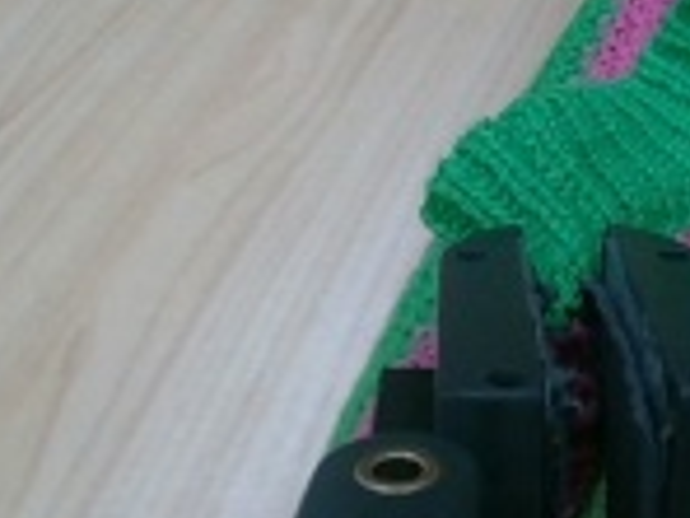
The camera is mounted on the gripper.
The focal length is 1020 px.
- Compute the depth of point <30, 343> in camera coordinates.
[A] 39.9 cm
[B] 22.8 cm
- B
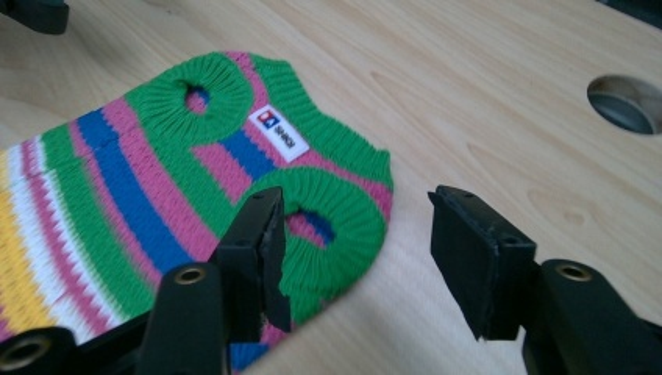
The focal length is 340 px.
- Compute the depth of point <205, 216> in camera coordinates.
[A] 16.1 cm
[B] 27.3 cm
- A
